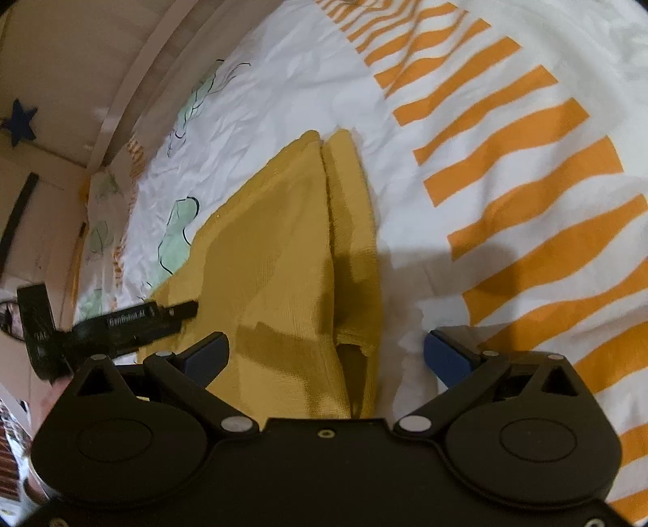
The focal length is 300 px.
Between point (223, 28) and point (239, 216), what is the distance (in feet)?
2.42

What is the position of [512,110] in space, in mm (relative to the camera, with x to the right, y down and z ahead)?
(89, -74, 113)

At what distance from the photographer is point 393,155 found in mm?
163

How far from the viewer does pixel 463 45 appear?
14.0 centimetres

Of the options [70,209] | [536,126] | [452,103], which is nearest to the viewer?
[536,126]

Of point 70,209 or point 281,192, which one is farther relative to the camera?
point 70,209

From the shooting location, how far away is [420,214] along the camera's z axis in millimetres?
141

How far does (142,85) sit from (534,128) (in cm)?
120.8

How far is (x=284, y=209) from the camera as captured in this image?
0.20m

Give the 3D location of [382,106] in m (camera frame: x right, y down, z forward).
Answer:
(0.036, -0.103, 0.177)

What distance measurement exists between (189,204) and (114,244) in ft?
1.87

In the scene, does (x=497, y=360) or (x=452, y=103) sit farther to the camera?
(x=452, y=103)

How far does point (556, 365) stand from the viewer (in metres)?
0.07

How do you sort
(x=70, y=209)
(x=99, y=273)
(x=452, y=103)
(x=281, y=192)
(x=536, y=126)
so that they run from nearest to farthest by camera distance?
(x=536, y=126)
(x=452, y=103)
(x=281, y=192)
(x=99, y=273)
(x=70, y=209)

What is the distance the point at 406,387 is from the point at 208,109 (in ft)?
1.71

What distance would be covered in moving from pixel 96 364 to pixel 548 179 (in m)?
0.18

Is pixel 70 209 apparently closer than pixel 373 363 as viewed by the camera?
No

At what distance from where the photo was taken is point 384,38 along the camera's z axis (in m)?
0.19

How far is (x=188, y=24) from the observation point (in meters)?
0.67

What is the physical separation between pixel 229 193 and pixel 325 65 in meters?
0.15

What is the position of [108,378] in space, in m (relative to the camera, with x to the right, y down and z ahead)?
(-0.060, 0.031, 0.063)

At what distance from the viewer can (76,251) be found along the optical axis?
0.94 m

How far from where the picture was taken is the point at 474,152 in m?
0.13
